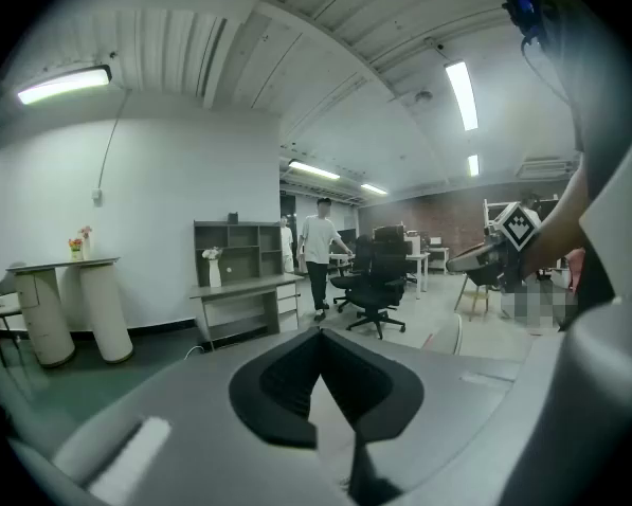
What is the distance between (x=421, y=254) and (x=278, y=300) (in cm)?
255.1

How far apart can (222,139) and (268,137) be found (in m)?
0.59

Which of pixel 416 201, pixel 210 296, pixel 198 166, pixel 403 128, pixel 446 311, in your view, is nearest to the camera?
pixel 210 296

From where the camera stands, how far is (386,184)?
461.1 cm

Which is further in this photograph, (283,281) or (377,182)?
(377,182)

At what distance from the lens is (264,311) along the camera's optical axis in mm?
1697

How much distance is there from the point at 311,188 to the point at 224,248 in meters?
3.99

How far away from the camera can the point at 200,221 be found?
1.31 m

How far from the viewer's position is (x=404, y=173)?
374.5cm

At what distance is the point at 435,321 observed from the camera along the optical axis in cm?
165.2

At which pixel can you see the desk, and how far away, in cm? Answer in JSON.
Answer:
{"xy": [245, 293], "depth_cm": 124.2}

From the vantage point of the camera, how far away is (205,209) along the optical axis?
1399 millimetres

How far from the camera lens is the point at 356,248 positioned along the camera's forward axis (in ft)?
9.01

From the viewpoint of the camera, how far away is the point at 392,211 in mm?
5278

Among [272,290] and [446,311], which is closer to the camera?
[272,290]

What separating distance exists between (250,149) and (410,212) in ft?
16.76

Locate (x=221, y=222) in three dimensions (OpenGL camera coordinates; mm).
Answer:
(-935, 300, -1443)

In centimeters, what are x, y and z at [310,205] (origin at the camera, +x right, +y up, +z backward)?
(-17.9, 157.7, -520.4)
